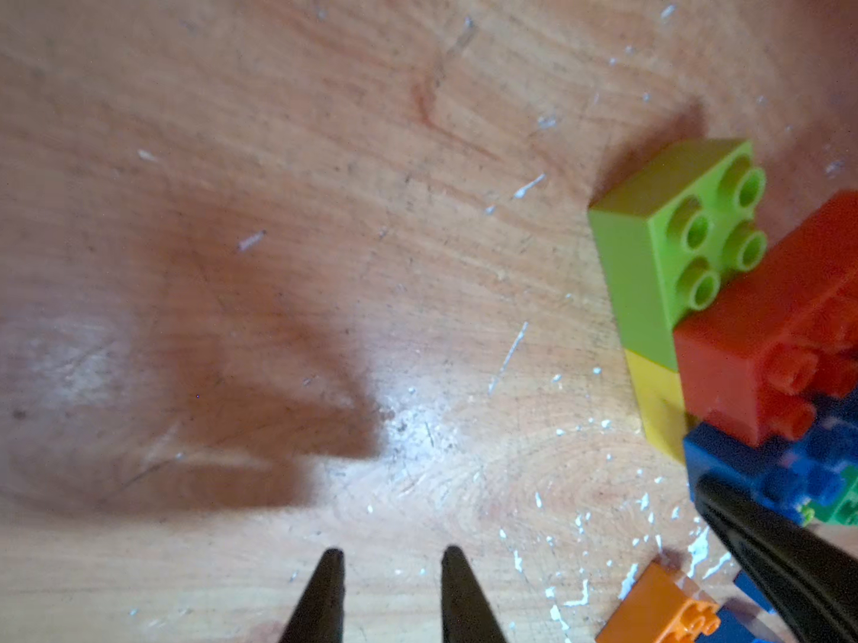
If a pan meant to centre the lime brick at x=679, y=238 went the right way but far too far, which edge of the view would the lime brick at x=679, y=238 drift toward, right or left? left
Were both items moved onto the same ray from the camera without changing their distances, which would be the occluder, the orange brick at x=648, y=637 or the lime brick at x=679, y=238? the lime brick
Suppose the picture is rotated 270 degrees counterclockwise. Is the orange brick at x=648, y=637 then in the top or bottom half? bottom
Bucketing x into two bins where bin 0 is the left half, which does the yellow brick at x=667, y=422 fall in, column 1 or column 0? column 1
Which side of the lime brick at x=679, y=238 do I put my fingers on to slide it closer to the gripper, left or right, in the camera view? right
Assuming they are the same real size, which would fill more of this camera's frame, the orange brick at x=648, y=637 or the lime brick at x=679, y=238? the lime brick
